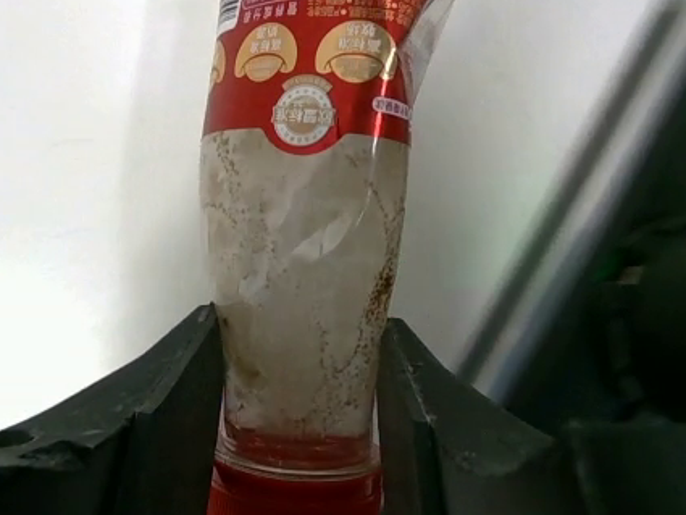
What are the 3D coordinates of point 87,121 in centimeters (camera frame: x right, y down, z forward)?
(-6.6, -3.5, 16.2)

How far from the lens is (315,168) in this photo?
0.121m

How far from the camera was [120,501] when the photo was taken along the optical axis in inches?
2.71

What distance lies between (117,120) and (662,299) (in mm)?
152

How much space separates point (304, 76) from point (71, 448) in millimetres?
80

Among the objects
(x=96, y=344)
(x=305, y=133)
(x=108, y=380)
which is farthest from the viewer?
(x=96, y=344)

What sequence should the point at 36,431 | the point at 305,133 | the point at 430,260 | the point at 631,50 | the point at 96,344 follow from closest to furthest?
the point at 36,431
the point at 305,133
the point at 96,344
the point at 430,260
the point at 631,50

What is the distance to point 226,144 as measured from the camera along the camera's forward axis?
126mm

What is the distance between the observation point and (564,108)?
197 millimetres

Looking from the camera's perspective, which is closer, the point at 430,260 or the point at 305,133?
the point at 305,133

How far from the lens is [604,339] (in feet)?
0.609

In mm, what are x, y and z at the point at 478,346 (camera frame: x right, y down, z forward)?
(40, 26, 186)

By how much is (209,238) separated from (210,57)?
64mm

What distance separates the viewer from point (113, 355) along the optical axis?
0.161m

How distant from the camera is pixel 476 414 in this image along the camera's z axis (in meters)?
0.087

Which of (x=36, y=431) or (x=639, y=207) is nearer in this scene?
(x=36, y=431)

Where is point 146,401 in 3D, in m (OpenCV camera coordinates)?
(-0.028, 0.021, 0.090)

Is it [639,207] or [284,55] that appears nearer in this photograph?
[284,55]

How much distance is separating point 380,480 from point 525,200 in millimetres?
99

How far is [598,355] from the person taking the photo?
18.7cm

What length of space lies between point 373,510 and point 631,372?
0.091 m

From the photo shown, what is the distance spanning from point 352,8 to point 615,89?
118 millimetres

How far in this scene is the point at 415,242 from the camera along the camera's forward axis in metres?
0.183
